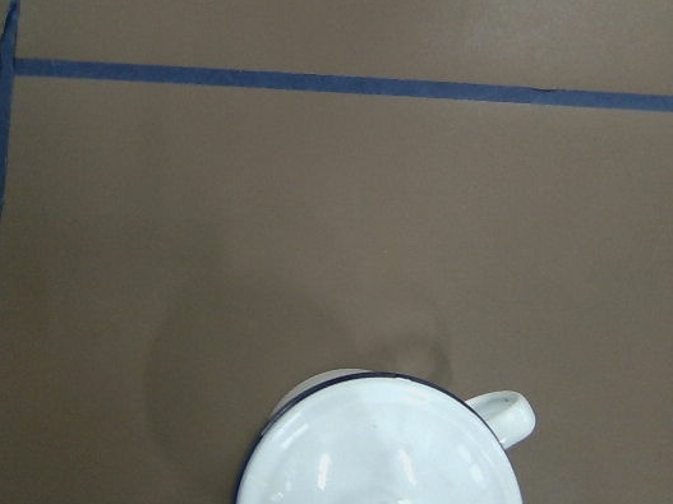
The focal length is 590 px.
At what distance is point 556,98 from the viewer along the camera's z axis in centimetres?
34.9

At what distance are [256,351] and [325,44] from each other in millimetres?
178

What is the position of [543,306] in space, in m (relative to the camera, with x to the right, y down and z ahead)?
(0.117, 0.031, 0.336)

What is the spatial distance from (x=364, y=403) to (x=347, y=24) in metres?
0.230

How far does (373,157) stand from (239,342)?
0.128m

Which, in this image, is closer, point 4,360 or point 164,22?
point 4,360

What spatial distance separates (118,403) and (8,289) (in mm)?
85

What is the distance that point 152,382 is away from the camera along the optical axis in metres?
0.315

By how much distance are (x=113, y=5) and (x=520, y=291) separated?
0.280 meters

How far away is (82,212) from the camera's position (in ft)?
1.054

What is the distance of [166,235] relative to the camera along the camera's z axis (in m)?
0.323

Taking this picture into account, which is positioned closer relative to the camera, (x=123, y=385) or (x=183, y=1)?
(x=123, y=385)

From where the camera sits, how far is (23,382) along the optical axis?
310 millimetres

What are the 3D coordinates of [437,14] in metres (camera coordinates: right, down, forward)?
(0.058, -0.137, 0.348)

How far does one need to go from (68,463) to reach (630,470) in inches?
12.09

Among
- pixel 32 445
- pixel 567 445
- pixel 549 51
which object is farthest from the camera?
pixel 549 51

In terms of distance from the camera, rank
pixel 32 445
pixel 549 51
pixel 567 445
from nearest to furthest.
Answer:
pixel 32 445 → pixel 567 445 → pixel 549 51

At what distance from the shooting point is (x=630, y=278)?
13.44 inches

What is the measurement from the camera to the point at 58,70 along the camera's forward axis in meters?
0.328

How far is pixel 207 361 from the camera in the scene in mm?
318

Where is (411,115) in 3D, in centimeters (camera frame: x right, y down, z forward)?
(4.3, -7.8, 34.1)

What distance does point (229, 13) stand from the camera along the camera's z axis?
1.113ft

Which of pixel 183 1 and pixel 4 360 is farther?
pixel 183 1
